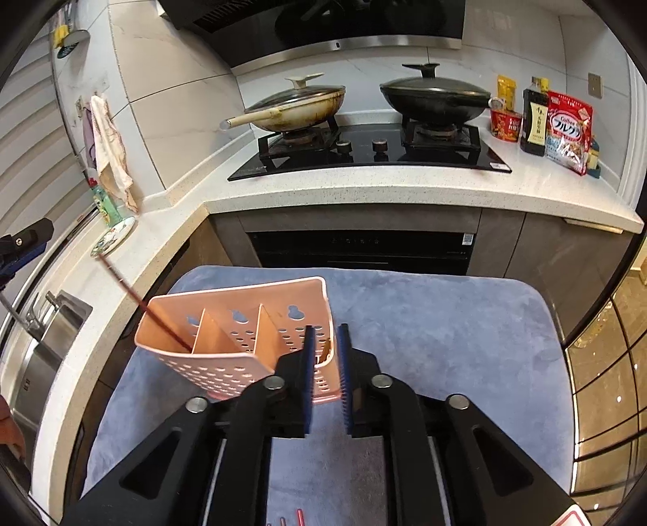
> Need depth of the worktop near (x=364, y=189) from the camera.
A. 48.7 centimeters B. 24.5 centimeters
A
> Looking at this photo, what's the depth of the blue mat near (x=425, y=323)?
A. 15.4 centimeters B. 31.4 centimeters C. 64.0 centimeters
B
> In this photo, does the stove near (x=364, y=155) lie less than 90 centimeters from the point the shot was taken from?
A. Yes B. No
A
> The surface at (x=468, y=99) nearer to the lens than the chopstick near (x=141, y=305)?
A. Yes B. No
B
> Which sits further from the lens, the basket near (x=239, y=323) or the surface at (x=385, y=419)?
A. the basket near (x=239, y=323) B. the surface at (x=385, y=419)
A
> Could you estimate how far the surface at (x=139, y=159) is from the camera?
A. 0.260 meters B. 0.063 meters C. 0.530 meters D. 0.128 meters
C
